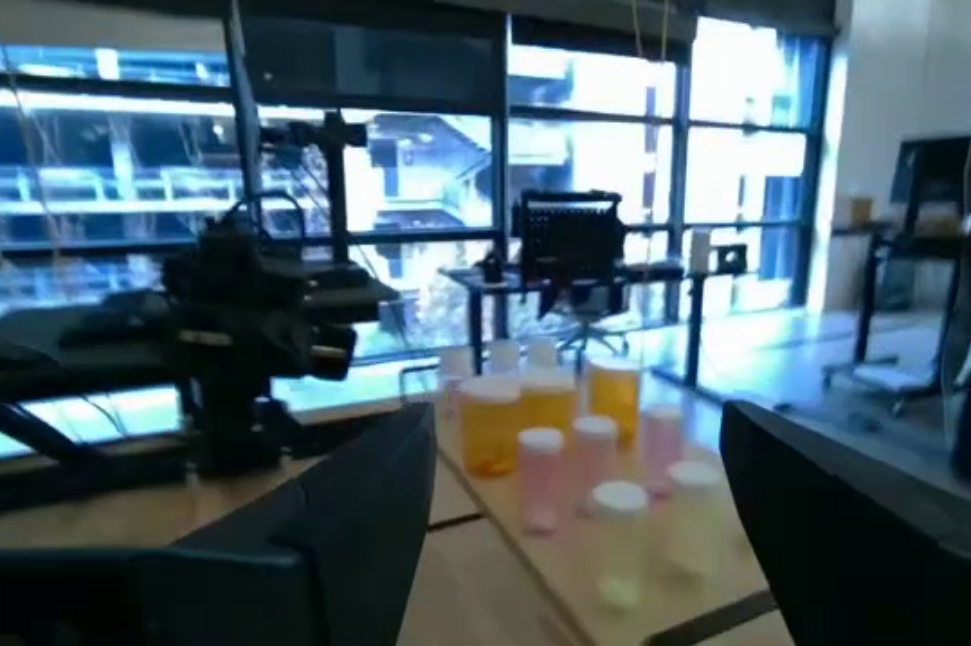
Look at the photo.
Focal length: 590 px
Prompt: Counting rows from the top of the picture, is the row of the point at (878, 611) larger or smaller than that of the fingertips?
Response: Larger

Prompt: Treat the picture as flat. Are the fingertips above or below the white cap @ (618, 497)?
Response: Above

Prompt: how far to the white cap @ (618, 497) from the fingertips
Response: About 188 millimetres

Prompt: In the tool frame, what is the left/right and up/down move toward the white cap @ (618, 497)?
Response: Right: 31 millimetres and down: 121 millimetres

